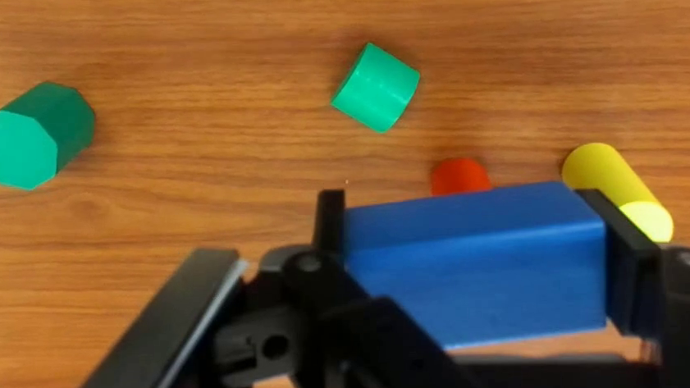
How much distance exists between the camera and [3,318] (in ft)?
1.238

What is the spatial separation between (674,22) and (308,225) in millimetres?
211

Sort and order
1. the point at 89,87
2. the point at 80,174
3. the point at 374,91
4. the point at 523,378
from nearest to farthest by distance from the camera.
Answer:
the point at 523,378 → the point at 374,91 → the point at 89,87 → the point at 80,174

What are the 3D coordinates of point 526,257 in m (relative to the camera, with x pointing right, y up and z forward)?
(0.041, -0.014, 0.136)

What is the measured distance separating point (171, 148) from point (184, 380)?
0.792 ft

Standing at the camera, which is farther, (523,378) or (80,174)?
(80,174)

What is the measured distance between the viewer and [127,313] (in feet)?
1.219

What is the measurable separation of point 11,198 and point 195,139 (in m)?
0.111

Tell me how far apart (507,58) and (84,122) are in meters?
0.212

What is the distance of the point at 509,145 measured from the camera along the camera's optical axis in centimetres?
31.1

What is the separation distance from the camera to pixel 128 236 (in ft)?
1.134

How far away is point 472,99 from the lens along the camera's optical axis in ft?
0.982

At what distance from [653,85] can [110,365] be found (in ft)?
0.935

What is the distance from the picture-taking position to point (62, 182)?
331mm

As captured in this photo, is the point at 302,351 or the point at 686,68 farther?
the point at 686,68

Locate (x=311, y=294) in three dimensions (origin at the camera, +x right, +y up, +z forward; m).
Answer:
(-0.006, -0.018, 0.112)

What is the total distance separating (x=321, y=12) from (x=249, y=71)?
0.047 metres

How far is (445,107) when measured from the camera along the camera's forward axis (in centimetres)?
30.2

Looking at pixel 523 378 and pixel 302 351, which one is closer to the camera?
pixel 523 378

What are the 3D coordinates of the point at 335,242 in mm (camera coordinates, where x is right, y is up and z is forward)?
(-2, -10, 132)

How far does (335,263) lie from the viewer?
0.122 m

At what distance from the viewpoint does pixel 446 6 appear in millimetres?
278

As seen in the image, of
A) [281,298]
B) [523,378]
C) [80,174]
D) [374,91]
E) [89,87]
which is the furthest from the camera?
[80,174]
